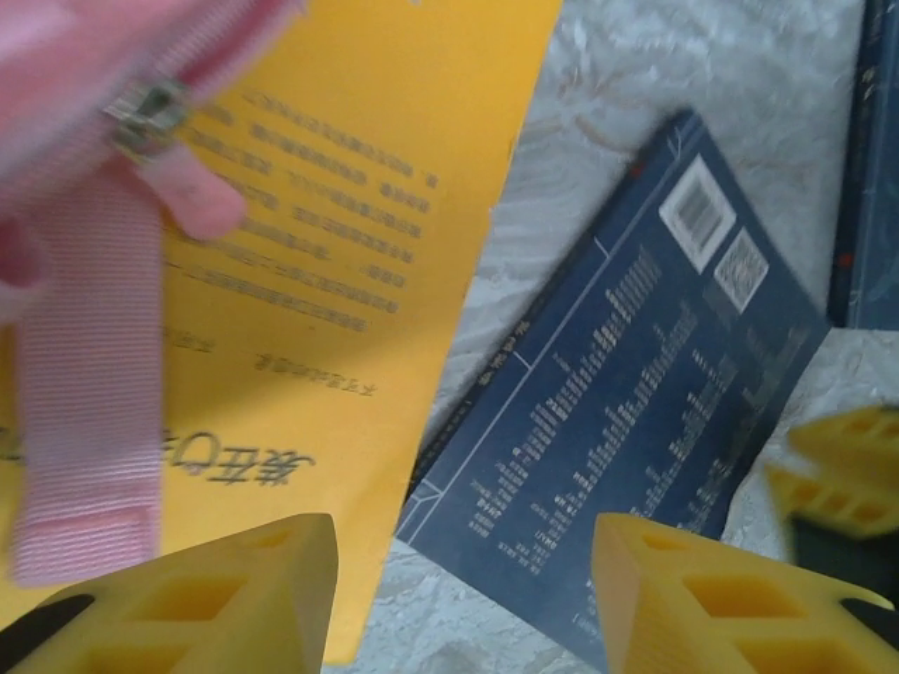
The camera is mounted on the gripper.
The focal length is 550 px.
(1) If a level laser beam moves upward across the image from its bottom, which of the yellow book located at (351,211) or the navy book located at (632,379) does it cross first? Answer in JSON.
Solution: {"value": "the navy book"}
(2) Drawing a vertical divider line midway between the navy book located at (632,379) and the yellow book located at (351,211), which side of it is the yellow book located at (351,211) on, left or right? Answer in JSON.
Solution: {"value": "left"}
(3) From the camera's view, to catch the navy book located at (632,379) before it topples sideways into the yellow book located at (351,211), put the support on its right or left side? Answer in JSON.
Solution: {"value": "left"}
